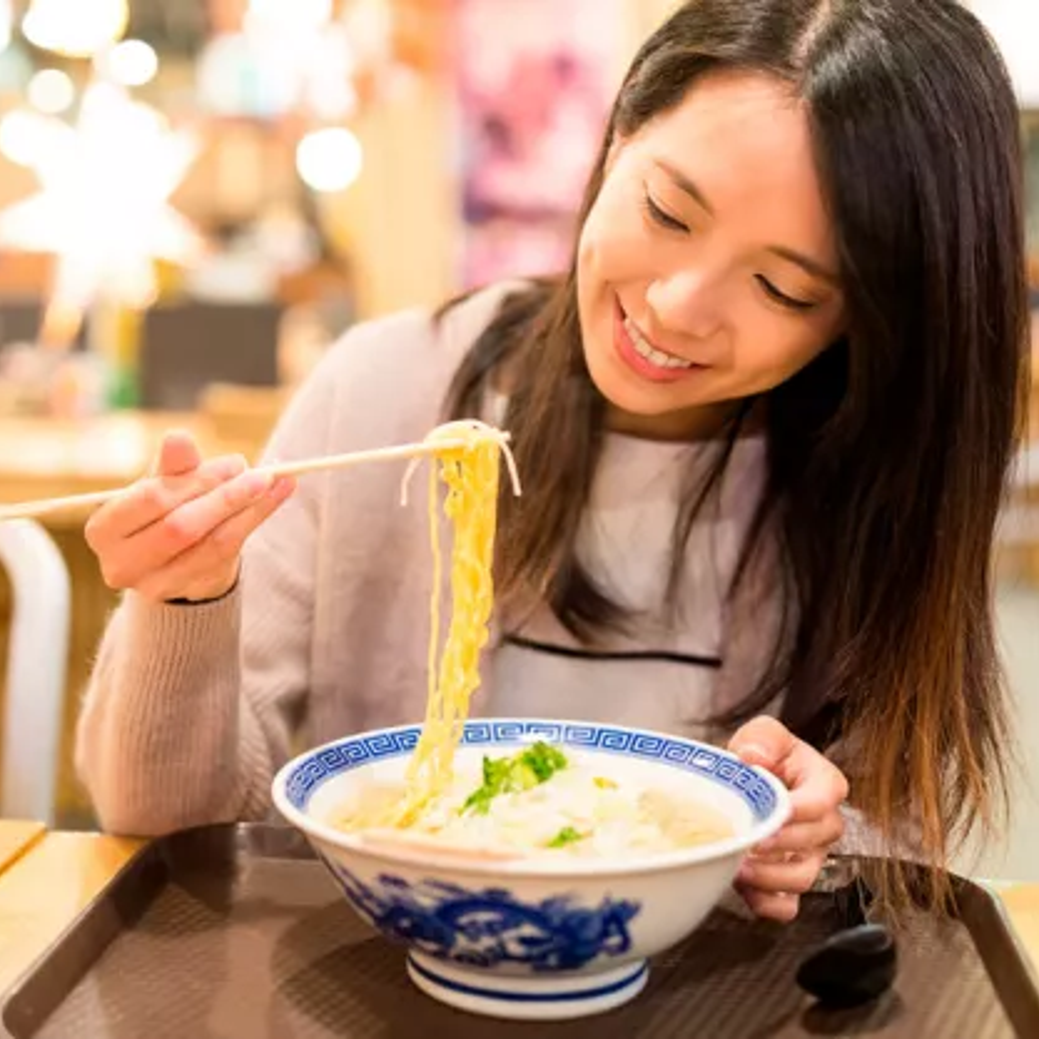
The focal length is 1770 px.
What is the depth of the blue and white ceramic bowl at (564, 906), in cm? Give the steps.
Endpoints: (274, 806), (792, 806)
Real size ≈ 28.4 cm
Size in the image = 792 − 274 = 518 px
Depth = focal length × real size / size in the image = 1770 × 28.4 / 518 = 97.0 cm
